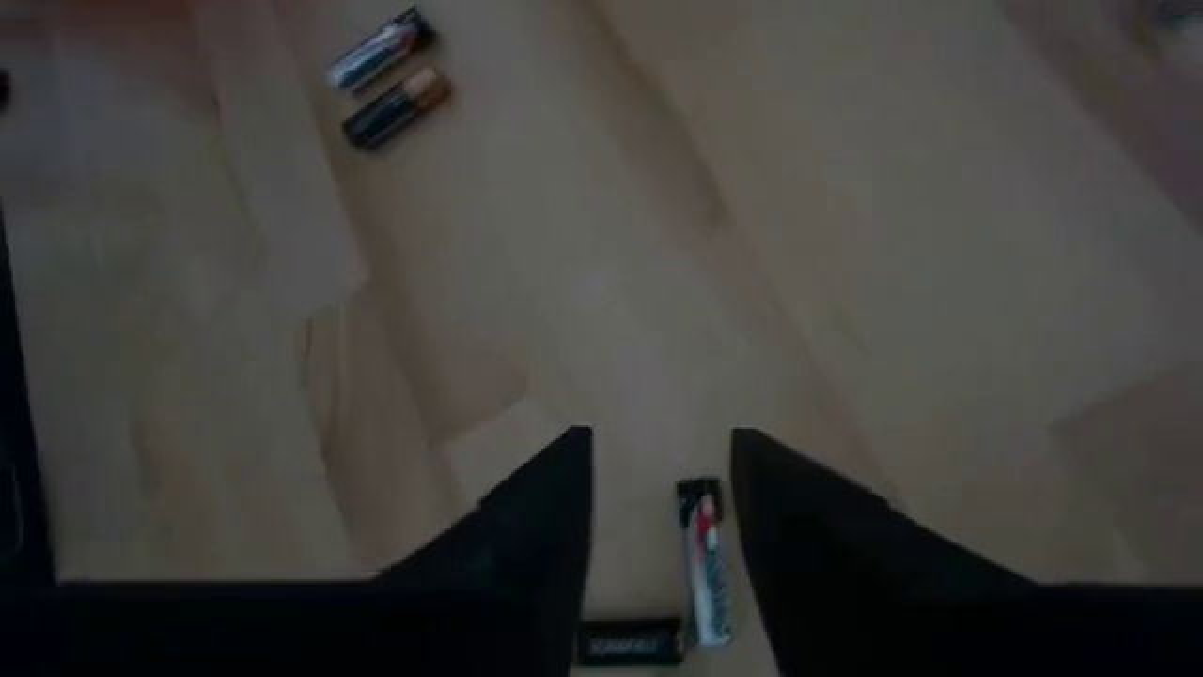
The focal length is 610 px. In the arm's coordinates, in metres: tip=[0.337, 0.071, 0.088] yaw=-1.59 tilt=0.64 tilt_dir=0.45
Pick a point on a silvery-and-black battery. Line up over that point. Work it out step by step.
Silvery-and-black battery: at (700, 491)
Spot straight below the gripper: (735, 454)
Gap right in the picture ~ -0.012 m
Gap up in the picture ~ -0.011 m
Picture right, in the arm's axes = (cos(yaw), sin(yaw)) = (cos(-1.59), sin(-1.59)) = (-0.019, -1.000)
Picture up, in the arm's axes = (-sin(yaw), cos(yaw)) = (1.000, -0.019)
Move = gap right * picture right + gap up * picture up = -0.012 * (-0.019, -1.000) + (-0.011) * (1.000, -0.019) = (-0.011, 0.012) m
Target = tip + move = (0.337, 0.071) + (-0.011, 0.012) = (0.326, 0.083) m
Distance to move = sqrt((-0.011)**2 + 0.012**2) = 0.016 m
Lined up before the move (within 0.02 m)? 0.016 < 0.02, so yes
